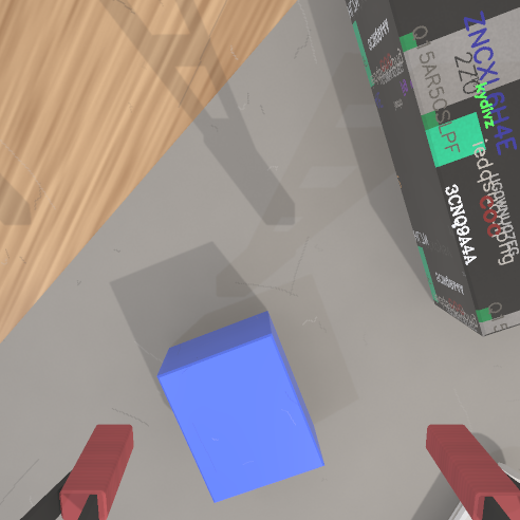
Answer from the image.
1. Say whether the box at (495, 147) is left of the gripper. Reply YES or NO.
NO.
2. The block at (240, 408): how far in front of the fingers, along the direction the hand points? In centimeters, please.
It's 3.2 centimeters.
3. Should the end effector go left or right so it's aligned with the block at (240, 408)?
The block at (240, 408)? left.
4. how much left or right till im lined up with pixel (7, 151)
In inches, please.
Close to 3.8 inches left.
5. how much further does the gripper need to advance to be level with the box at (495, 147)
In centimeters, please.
2.2 centimeters.
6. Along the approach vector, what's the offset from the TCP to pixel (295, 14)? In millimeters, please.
About 66 millimeters along the axis.
